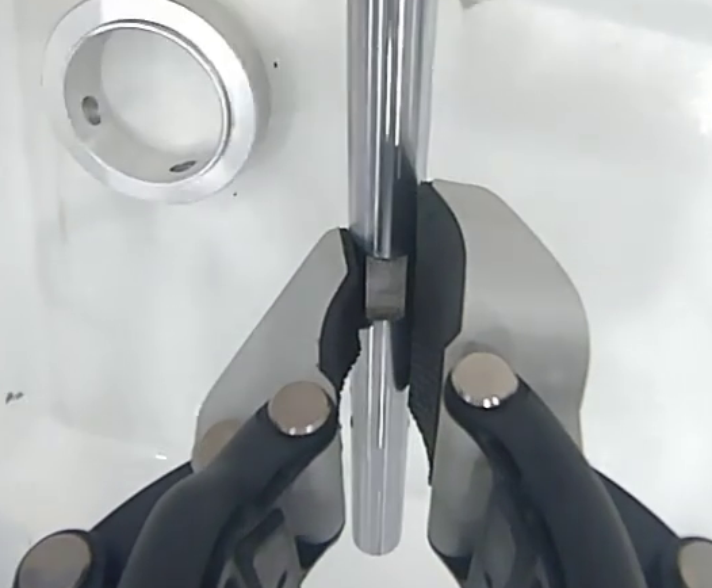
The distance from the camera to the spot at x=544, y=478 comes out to 0.077 metres.
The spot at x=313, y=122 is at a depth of 0.167 metres.
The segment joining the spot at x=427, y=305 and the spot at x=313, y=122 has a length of 0.078 metres.
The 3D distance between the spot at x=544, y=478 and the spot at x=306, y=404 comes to 0.030 metres.
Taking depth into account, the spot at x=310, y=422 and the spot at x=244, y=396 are 0.013 metres apart.
